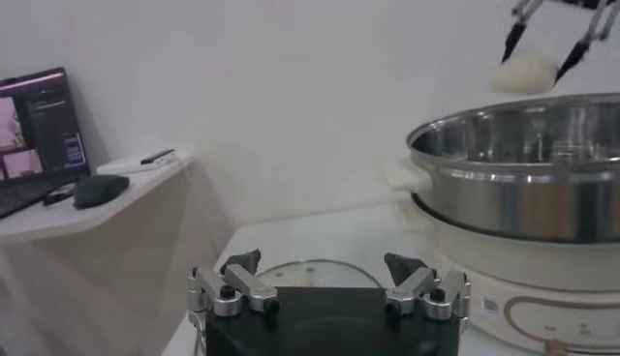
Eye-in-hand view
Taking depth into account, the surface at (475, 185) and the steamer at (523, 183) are 4 cm apart.
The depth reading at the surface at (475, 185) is 31 cm.
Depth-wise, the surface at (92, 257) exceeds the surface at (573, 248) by 62 cm.
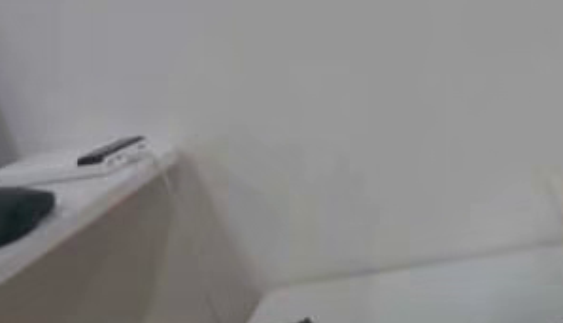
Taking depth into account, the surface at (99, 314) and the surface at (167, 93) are 34 cm apart.
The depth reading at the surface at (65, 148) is 86 cm.
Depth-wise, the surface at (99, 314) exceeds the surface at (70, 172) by 18 cm.
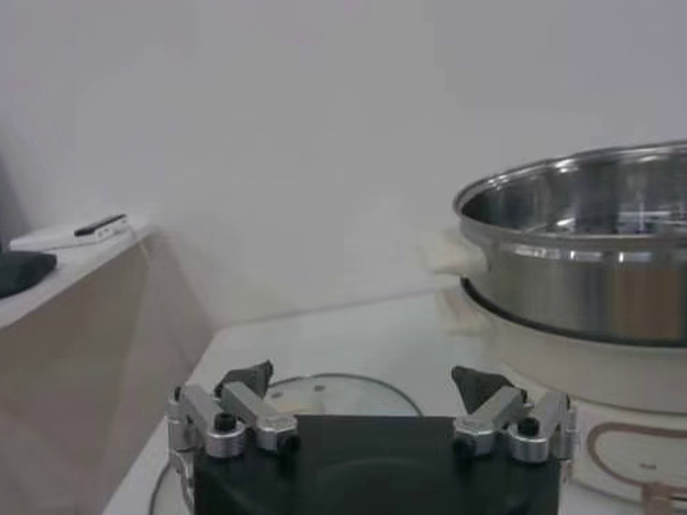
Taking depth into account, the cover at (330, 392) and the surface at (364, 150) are 36 cm apart.
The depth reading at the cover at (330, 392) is 57 cm.
